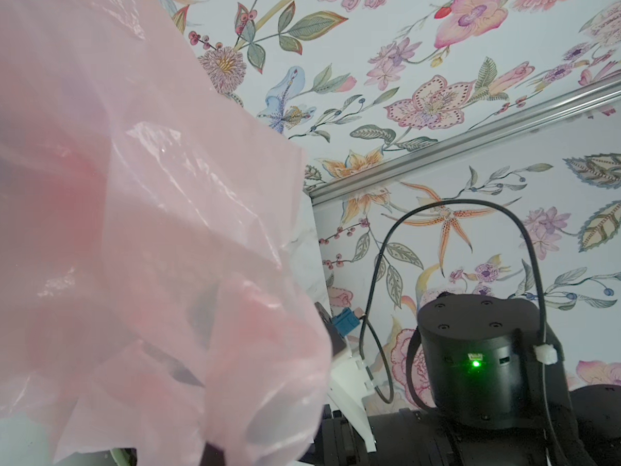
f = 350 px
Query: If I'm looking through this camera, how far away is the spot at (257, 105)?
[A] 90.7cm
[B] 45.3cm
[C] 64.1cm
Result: [C] 64.1cm
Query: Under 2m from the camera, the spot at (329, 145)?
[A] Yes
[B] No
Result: [A] Yes
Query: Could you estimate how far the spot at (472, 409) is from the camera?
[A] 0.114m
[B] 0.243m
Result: [B] 0.243m
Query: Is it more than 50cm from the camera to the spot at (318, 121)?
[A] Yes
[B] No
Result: [A] Yes
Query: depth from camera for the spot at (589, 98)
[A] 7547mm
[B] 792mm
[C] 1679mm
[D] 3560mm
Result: [B] 792mm
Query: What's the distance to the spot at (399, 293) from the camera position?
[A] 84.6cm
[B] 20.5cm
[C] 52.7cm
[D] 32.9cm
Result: [A] 84.6cm
